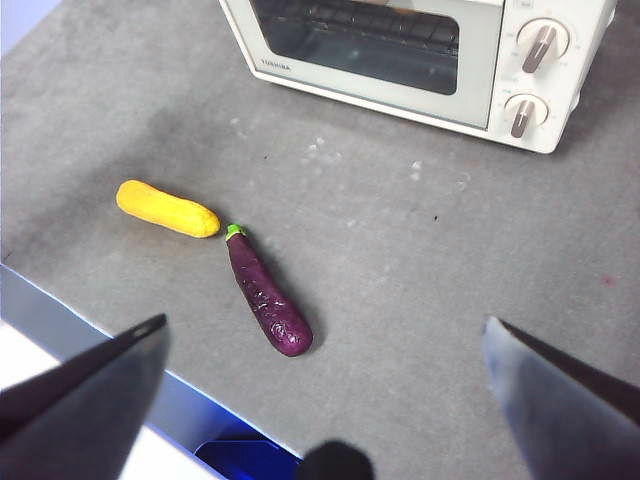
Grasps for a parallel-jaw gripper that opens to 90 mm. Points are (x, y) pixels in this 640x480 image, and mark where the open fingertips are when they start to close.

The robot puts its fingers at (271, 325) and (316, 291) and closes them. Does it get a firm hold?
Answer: No

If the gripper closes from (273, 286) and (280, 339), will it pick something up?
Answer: No

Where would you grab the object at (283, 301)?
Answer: [[239, 304], [283, 273]]

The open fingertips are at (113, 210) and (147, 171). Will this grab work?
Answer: No

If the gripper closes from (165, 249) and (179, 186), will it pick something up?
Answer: Yes

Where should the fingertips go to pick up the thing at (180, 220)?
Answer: [[161, 236], [186, 197]]

